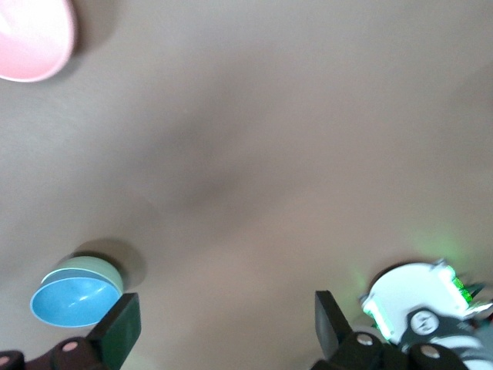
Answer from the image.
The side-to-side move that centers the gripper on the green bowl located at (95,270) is 0.239 metres to the left.
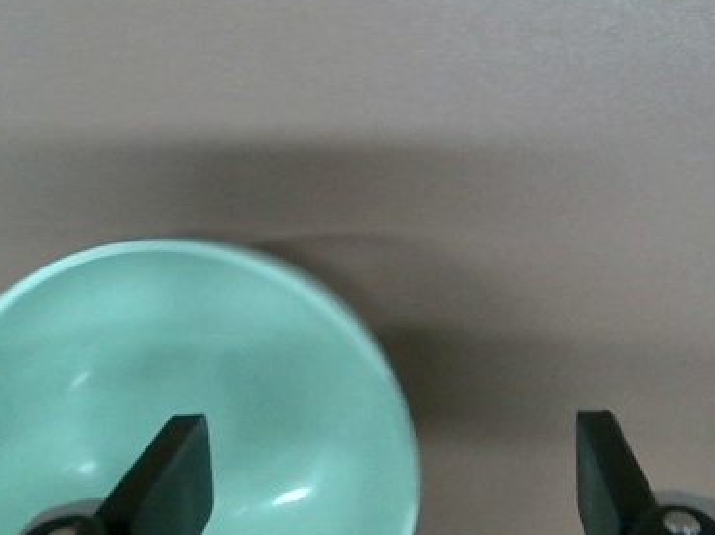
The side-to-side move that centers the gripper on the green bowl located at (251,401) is 0.051 metres to the left.
